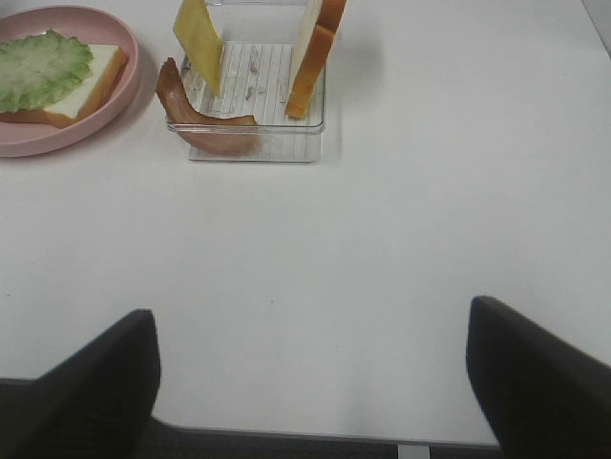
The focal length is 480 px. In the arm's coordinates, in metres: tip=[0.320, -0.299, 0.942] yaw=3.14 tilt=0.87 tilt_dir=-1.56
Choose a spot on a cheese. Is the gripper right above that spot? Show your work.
Cheese: pixel (196, 33)
Going straight down, the gripper lands at: (302, 422)
Offset right in the picture ≈ -0.100 m
Offset up in the picture ≈ 0.340 m
Picture right, in the arm's axes = (cos(yaw), sin(yaw)) = (cos(3.14), sin(3.14)) = (-1.000, 0.002)
Picture up, in the arm's axes = (-sin(yaw), cos(yaw)) = (-0.002, -1.000)
Move = offset right × picture right + offset up × picture up = -0.100 × (-1.000, 0.002) + 0.340 × (-0.002, -1.000) = (0.099, -0.340) m
Goal = tip + move = (0.320, -0.299) + (0.099, -0.340) = (0.419, -0.639) m
Distance to move = √(0.099² + (-0.340)²) = 0.354 m
Lined up (within 0.02 m)? 0.354 ≥ 0.02, so no
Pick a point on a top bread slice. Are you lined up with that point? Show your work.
Top bread slice: pixel (321, 19)
Going straight down, the gripper lands at: (302, 422)
Offset right in the picture ≈ 0.016 m
Offset up in the picture ≈ 0.283 m
Picture right, in the arm's axes = (cos(yaw), sin(yaw)) = (cos(3.14), sin(3.14)) = (-1.000, 0.002)
Picture up, in the arm's axes = (-sin(yaw), cos(yaw)) = (-0.002, -1.000)
Move = offset right × picture right + offset up × picture up = 0.016 × (-1.000, 0.002) + 0.283 × (-0.002, -1.000) = (-0.017, -0.283) m
Goal = tip + move = (0.320, -0.299) + (-0.017, -0.283) = (0.303, -0.582) m
Distance to move = √((-0.017)² + (-0.283)²) = 0.284 m
Lined up (within 0.02 m)? 0.284 ≥ 0.02, so no
